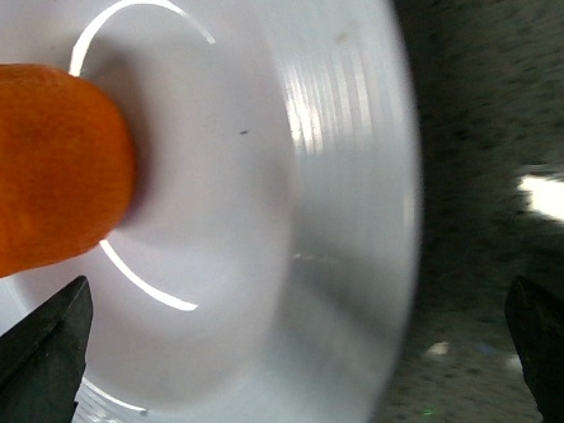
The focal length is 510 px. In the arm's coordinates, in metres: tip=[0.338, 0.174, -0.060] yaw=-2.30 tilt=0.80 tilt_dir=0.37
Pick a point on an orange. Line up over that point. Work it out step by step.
Orange: at (8, 158)
Spot straight below the gripper: (322, 273)
Error right in the picture ≈ -0.086 m
Error up in the picture ≈ 0.018 m
Picture right, in the arm's axes = (cos(yaw), sin(yaw)) = (cos(-2.30), sin(-2.30)) = (-0.666, -0.746)
Picture up, in the arm's axes = (-sin(yaw), cos(yaw)) = (0.746, -0.666)
Move = error right × picture right + error up × picture up = -0.086 × (-0.666, -0.746) + 0.018 × (0.746, -0.666) = (0.071, 0.052) m
Goal = tip + move = (0.338, 0.174) + (0.071, 0.052) = (0.409, 0.226) m
Distance to move = √(0.071² + 0.052²) = 0.088 m
Lined up already (within 0.02 m)? 0.088 ≥ 0.02, so no
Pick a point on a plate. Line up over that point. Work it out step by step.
Plate: at (205, 71)
Spot straight below the gripper: (322, 273)
Error right in the picture ≈ -0.057 m
Error up in the picture ≈ 0.043 m
Picture right, in the arm's axes = (cos(yaw), sin(yaw)) = (cos(-2.30), sin(-2.30)) = (-0.666, -0.746)
Picture up, in the arm's axes = (-sin(yaw), cos(yaw)) = (0.746, -0.666)
Move = error right × picture right + error up × picture up = -0.057 × (-0.666, -0.746) + 0.043 × (0.746, -0.666) = (0.070, 0.014) m
Goal = tip + move = (0.338, 0.174) + (0.070, 0.014) = (0.408, 0.188) m
Distance to move = √(0.070² + 0.014²) = 0.071 m
Lined up already (within 0.02 m)? 0.071 ≥ 0.02, so no
